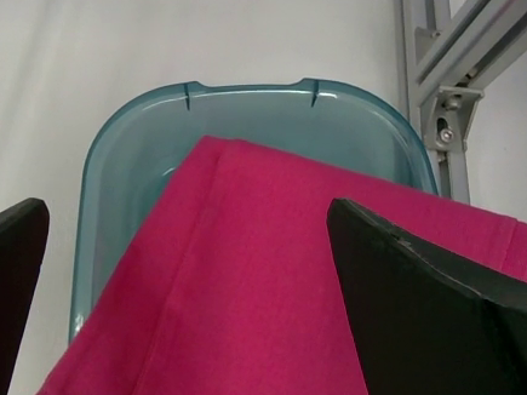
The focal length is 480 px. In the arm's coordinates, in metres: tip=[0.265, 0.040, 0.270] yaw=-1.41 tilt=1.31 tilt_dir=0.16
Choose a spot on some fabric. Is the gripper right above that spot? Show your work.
Fabric: at (216, 327)
Where the gripper would land: (195, 295)
Offset right in the image ≈ 0.014 m
Offset up in the image ≈ -0.022 m
Image right, in the arm's axes = (cos(yaw), sin(yaw)) = (cos(-1.41), sin(-1.41)) = (0.160, -0.987)
Image up, in the arm's axes = (-sin(yaw), cos(yaw)) = (0.987, 0.160)
Move = offset right · image right + offset up · image up = 0.014 · (0.160, -0.987) + (-0.022) · (0.987, 0.160) = (-0.019, -0.017) m
Target = tip + move = (0.265, 0.040) + (-0.019, -0.017) = (0.246, 0.023) m
Length of the move = √((-0.019)² + (-0.017)²) = 0.025 m
Lined up (within 0.02 m)? 0.025 ≥ 0.02, so no
